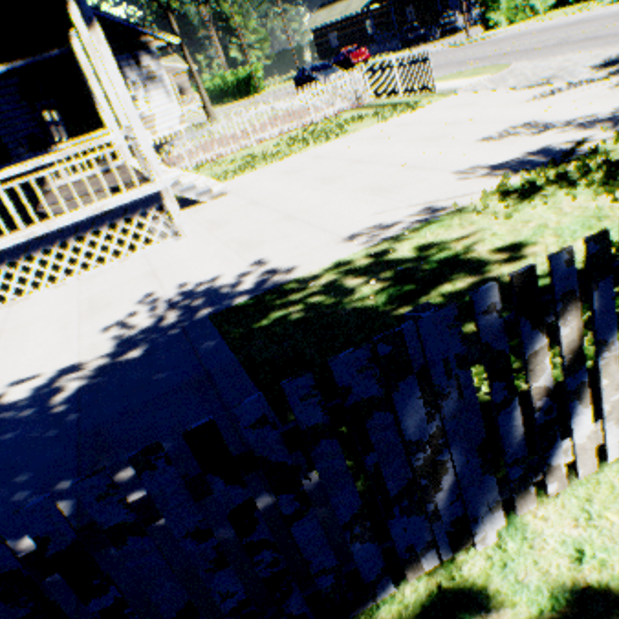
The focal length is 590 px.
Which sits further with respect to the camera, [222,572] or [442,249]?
[442,249]

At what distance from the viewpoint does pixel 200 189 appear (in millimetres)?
14652

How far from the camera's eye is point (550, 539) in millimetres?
2622

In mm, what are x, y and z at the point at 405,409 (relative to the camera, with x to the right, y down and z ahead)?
(397, 414, 2334)

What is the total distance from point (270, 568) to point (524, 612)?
112cm

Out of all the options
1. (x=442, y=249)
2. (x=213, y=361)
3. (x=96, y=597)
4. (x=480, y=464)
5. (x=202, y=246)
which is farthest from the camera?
(x=202, y=246)

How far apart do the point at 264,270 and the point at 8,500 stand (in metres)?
4.42

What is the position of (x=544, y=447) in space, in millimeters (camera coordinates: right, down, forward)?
(1133, 666, 2662)

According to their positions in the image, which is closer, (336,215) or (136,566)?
(136,566)

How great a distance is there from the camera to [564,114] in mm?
11102

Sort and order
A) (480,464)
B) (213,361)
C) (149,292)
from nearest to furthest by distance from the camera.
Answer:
1. (480,464)
2. (213,361)
3. (149,292)

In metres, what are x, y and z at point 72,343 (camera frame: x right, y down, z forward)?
(-3.07, 0.50, 7.99)

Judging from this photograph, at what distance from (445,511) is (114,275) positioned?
30.4 feet

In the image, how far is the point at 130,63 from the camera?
93.1 ft

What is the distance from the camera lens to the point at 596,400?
134 inches

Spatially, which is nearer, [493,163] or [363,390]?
[363,390]

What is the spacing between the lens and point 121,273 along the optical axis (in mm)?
10755

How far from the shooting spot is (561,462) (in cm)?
273

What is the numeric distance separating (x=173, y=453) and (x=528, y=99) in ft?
40.8

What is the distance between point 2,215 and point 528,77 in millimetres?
14632

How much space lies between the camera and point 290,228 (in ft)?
32.5

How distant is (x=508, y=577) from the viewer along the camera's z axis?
2.51 m

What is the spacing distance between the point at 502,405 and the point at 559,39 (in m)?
25.1
